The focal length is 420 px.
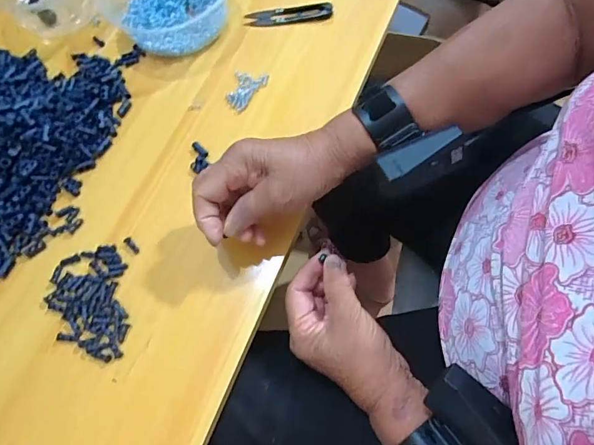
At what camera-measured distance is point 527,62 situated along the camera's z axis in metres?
0.29

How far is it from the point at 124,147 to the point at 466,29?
343 mm

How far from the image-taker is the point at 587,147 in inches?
8.72

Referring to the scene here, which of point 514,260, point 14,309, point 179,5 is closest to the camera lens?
point 514,260

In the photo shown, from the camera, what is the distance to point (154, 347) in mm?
368

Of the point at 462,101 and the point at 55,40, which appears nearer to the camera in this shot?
the point at 462,101

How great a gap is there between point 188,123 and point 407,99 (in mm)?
241

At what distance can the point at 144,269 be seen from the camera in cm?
39.5

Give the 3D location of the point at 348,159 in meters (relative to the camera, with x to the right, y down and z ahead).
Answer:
(0.042, -0.050, 0.327)

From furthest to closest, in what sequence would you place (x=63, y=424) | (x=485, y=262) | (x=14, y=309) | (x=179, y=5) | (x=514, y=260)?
(x=179, y=5), (x=14, y=309), (x=63, y=424), (x=485, y=262), (x=514, y=260)

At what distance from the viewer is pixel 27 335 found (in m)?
0.38

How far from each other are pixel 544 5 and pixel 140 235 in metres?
0.38

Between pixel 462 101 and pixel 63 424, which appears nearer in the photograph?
pixel 462 101

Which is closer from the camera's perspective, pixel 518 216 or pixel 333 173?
pixel 518 216

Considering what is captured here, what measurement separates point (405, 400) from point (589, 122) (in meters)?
0.22

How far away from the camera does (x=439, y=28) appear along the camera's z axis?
45.86 inches

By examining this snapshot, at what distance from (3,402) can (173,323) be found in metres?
0.14

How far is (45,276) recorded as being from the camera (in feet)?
1.31

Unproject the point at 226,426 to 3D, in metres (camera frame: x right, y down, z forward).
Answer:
(-0.055, 0.166, 0.349)

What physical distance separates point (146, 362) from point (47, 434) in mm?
85

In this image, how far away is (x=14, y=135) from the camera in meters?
0.43

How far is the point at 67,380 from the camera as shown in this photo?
361 millimetres

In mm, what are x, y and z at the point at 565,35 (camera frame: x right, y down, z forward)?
(186, -129, 272)
